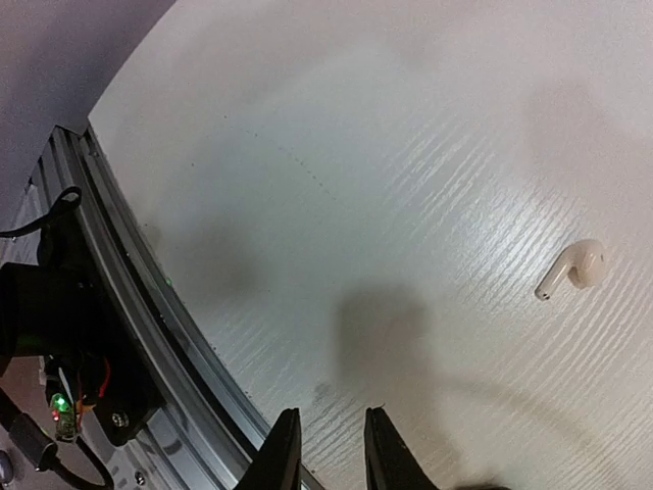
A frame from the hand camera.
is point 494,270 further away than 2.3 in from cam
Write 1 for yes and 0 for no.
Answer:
1
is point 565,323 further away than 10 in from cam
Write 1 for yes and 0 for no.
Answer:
0
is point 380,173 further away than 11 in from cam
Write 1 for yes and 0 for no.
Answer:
0
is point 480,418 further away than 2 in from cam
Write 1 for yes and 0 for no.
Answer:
1
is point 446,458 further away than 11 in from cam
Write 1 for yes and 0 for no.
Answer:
0
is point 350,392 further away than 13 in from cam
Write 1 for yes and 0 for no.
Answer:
0
